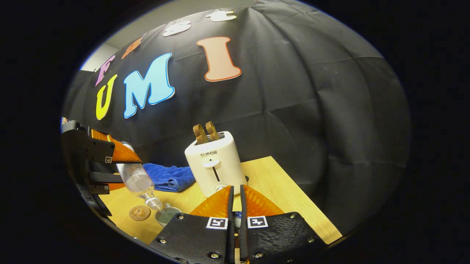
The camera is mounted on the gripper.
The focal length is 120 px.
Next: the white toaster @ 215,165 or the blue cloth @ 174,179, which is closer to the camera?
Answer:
white toaster
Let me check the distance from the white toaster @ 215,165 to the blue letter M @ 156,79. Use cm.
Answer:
50.2
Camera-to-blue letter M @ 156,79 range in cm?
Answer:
38.8
